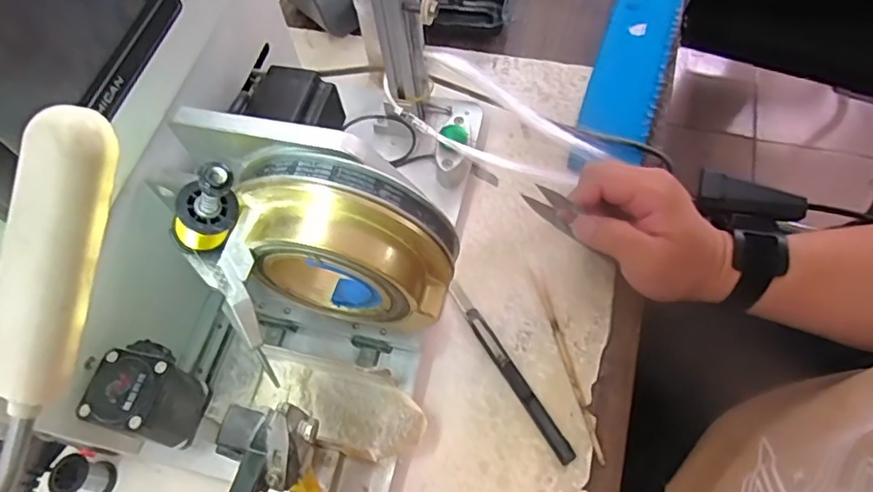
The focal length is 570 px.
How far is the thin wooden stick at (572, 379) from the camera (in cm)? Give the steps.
Edges: (533, 268), (604, 464)
Physical size across the view ≈ 15.4 cm
Size in the image = √((604 − 533)² + (464 − 268)²) = 208 px
Depth = focal length × physical size / size in the image = 570 × 15.4 / 208 = 42.2 cm
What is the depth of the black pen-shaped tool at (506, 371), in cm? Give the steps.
Edges: (451, 284), (570, 461)
Physical size across the view ≈ 15.7 cm
Size in the image = √((570 − 451)² + (461 − 284)²) = 213 px
Depth = focal length × physical size / size in the image = 570 × 15.7 / 213 = 42.0 cm
